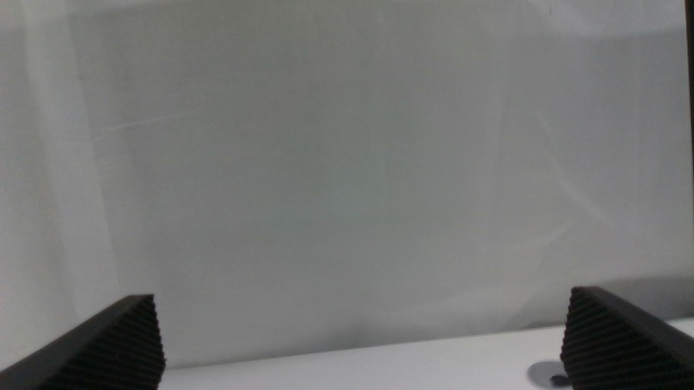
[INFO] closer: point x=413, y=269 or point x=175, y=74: point x=175, y=74
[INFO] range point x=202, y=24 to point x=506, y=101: 36.4 cm
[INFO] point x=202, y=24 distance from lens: 53.8 cm
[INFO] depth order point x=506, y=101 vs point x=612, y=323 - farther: point x=506, y=101
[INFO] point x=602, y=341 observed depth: 10.5 cm
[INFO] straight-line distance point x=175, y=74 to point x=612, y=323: 53.4 cm
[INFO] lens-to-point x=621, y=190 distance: 64.6 cm
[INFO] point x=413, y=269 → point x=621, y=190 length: 29.2 cm
